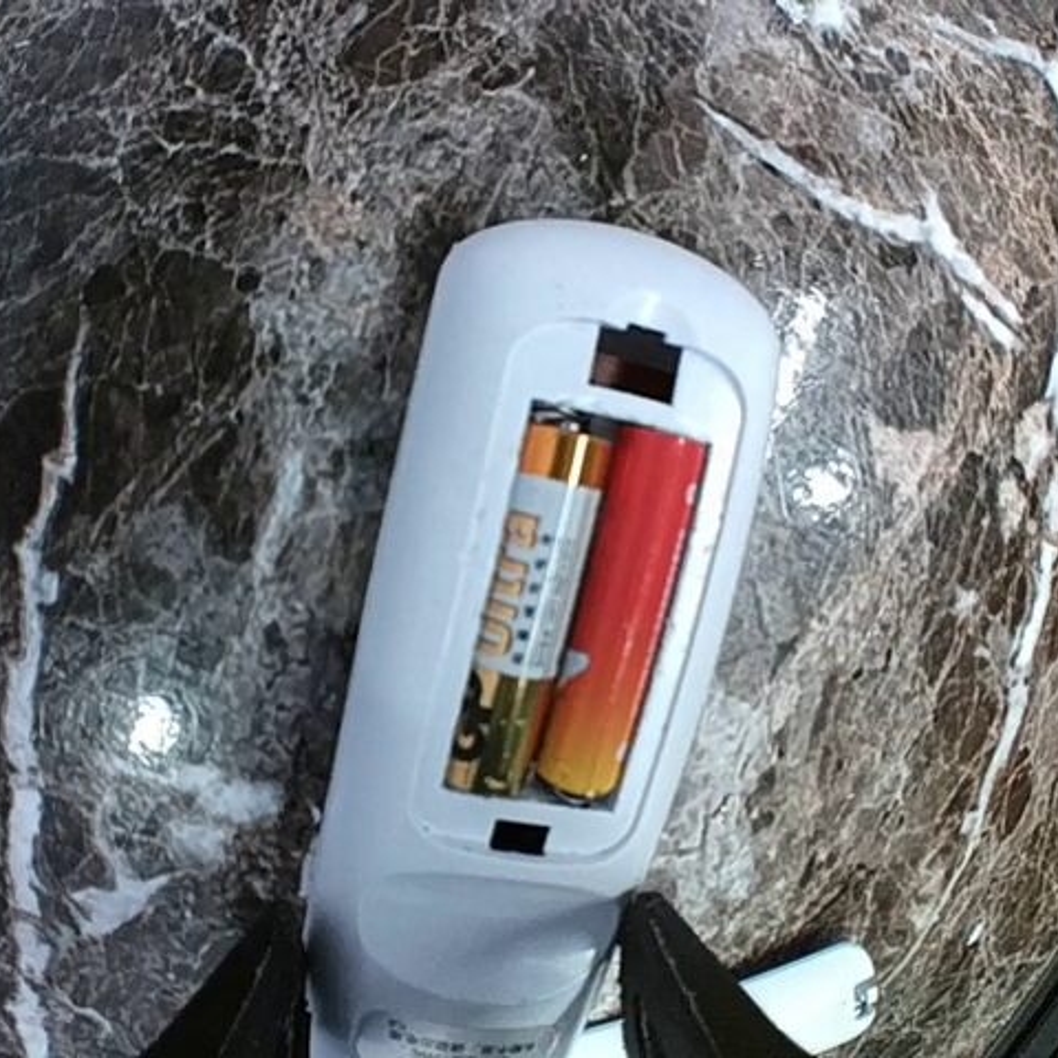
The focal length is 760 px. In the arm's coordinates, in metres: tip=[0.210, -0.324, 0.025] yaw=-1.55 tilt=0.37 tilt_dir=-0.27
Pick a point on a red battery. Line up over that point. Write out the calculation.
Red battery: at (627, 596)
Where the gripper would land: (466, 933)
Offset right in the picture: about 0.017 m
Offset up in the picture: about 0.048 m
Picture right, in the arm's axes = (cos(yaw), sin(yaw)) = (cos(-1.55), sin(-1.55)) = (0.021, -1.000)
Picture up, in the arm's axes = (-sin(yaw), cos(yaw)) = (1.000, 0.021)
Move = offset right * picture right + offset up * picture up = 0.017 * (0.021, -1.000) + 0.048 * (1.000, 0.021) = (0.048, -0.016) m
Goal = tip + move = (0.210, -0.324) + (0.048, -0.016) = (0.258, -0.340) m
Length of the move = sqrt(0.048^2 + (-0.016)^2) = 0.051 m
Lined up already (within 0.02 m)? 0.051 >= 0.02, so no
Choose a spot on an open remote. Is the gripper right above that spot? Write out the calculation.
Open remote: at (490, 287)
Where the gripper would land: (466, 933)
Offset right in the picture: about 0.003 m
Offset up in the picture: about 0.081 m
Picture right, in the arm's axes = (cos(yaw), sin(yaw)) = (cos(-1.55), sin(-1.55)) = (0.021, -1.000)
Picture up, in the arm's axes = (-sin(yaw), cos(yaw)) = (1.000, 0.021)
Move = offset right * picture right + offset up * picture up = 0.003 * (0.021, -1.000) + 0.081 * (1.000, 0.021) = (0.081, -0.001) m
Goal = tip + move = (0.210, -0.324) + (0.081, -0.001) = (0.291, -0.325) m
Length of the move = sqrt(0.081^2 + (-0.001)^2) = 0.081 m
Lined up (within 0.02 m)? 0.081 >= 0.02, so no
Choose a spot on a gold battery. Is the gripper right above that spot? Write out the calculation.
Gold battery: at (523, 618)
Where the gripper would land: (466, 933)
Offset right in the picture: about 0.005 m
Offset up in the picture: about 0.046 m
Picture right, in the arm's axes = (cos(yaw), sin(yaw)) = (cos(-1.55), sin(-1.55)) = (0.021, -1.000)
Picture up, in the arm's axes = (-sin(yaw), cos(yaw)) = (1.000, 0.021)
Move = offset right * picture right + offset up * picture up = 0.005 * (0.021, -1.000) + 0.046 * (1.000, 0.021) = (0.046, -0.004) m
Goal = tip + move = (0.210, -0.324) + (0.046, -0.004) = (0.256, -0.328) m
Length of the move = sqrt(0.046^2 + (-0.004)^2) = 0.046 m
Lined up (within 0.02 m)? 0.046 >= 0.02, so no
